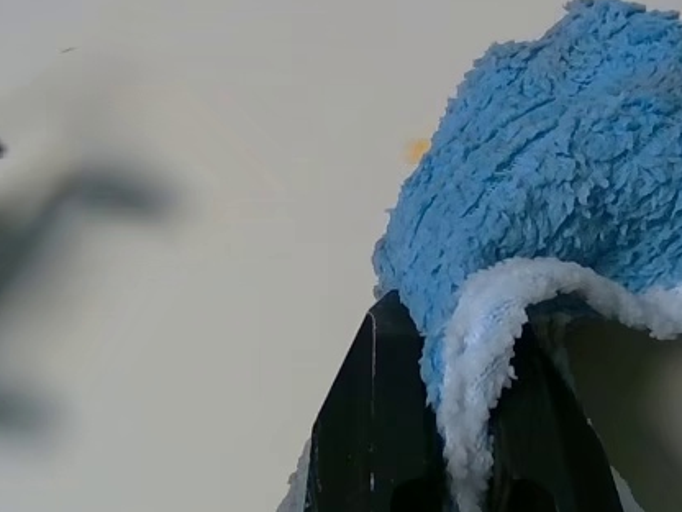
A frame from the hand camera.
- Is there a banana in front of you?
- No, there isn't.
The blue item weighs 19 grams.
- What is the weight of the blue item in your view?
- The blue item weighs 19 grams.
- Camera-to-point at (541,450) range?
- Roughly 7.7 cm.
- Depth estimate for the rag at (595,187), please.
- Roughly 10.1 cm.
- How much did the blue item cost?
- I can't tell from the photo.
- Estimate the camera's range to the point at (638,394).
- Roughly 12.2 cm.
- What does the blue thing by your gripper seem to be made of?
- It seems to be made of soft, fluffy fabric.
